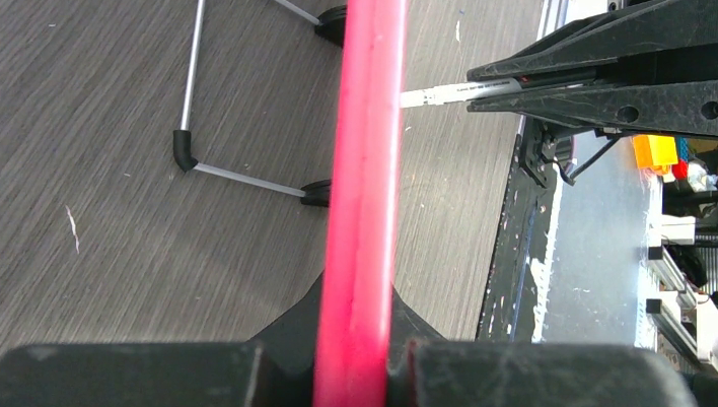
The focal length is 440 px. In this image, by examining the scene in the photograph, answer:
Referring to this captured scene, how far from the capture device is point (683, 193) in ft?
10.095

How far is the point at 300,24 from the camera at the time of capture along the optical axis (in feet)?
1.190

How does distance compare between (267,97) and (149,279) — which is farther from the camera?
(267,97)

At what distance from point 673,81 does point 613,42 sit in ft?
0.114

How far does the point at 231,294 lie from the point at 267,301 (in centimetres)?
2.8

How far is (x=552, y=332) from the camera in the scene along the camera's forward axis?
576 millimetres

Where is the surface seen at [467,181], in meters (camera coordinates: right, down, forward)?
(0.121, -0.025, 0.492)

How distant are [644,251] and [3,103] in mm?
1012

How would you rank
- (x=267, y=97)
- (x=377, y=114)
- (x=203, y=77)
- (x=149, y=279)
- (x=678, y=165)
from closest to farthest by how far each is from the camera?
(x=377, y=114), (x=149, y=279), (x=203, y=77), (x=267, y=97), (x=678, y=165)

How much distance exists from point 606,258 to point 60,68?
0.783 m

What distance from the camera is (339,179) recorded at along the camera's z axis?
0.230 ft

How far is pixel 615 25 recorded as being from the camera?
0.666ft

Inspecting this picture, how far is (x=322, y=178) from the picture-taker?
1.165 ft

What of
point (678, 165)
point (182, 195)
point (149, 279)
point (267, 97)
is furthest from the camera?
point (678, 165)

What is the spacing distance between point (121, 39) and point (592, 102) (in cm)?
26.8

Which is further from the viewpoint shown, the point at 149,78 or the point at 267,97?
the point at 267,97

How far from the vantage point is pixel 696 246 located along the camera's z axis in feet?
11.428

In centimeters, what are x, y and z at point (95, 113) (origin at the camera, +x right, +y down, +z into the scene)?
(-15.1, -5.2, 25.1)

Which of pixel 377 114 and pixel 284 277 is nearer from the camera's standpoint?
pixel 377 114

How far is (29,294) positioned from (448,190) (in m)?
0.367

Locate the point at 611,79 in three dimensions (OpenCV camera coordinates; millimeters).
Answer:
(127, -62, 223)

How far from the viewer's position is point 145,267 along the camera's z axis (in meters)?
0.257

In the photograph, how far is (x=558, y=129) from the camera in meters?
0.611
